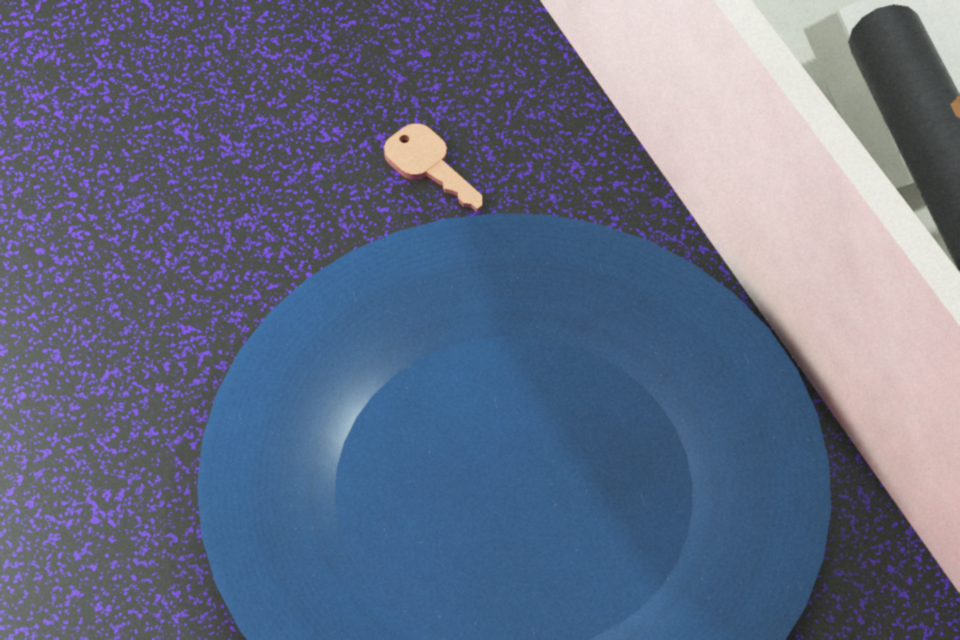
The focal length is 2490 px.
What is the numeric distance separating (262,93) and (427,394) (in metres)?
0.15

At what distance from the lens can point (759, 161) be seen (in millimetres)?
845

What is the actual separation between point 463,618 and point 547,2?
0.27 meters

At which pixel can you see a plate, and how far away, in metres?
[513, 448], 0.866 metres

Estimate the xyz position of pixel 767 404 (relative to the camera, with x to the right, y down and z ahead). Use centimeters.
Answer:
(10.0, 2.9, 86.6)

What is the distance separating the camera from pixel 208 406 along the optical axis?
87.8cm

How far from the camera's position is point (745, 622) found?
2.697 feet

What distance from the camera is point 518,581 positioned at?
0.84 meters

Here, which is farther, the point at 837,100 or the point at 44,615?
the point at 837,100

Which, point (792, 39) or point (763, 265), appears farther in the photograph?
point (792, 39)

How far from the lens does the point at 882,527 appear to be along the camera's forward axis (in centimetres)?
85.5

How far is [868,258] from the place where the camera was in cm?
79.7

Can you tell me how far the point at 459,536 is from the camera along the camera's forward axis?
847 mm

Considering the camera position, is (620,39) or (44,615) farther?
(620,39)

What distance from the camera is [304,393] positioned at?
2.852 feet

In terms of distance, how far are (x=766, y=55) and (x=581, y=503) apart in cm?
16.6

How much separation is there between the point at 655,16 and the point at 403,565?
212 millimetres

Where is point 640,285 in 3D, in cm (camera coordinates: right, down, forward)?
(5.7, -1.2, 89.2)
